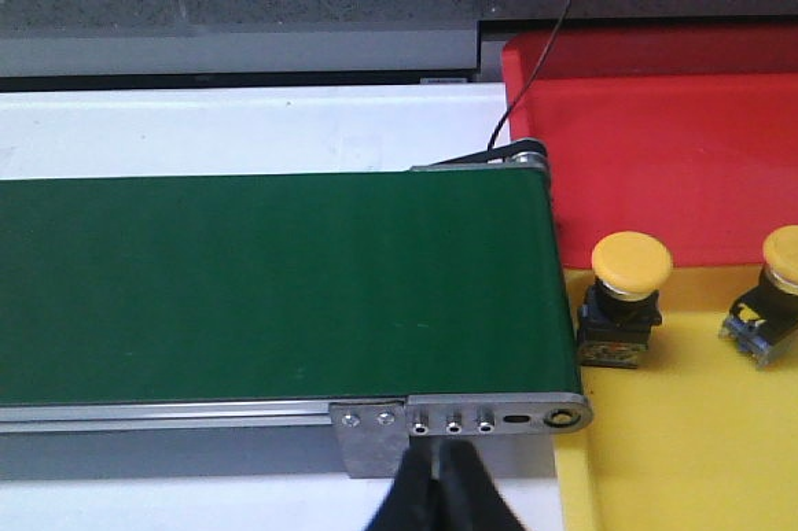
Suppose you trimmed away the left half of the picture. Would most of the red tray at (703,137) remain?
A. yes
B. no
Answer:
A
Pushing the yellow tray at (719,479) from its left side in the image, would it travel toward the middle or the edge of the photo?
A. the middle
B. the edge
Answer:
B
